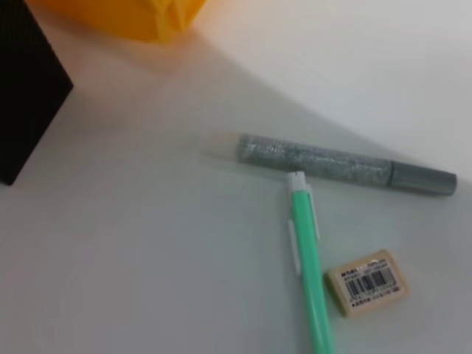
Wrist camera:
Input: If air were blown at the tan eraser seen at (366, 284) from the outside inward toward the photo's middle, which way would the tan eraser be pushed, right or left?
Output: Left.
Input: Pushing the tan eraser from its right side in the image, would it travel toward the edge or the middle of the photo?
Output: The middle.
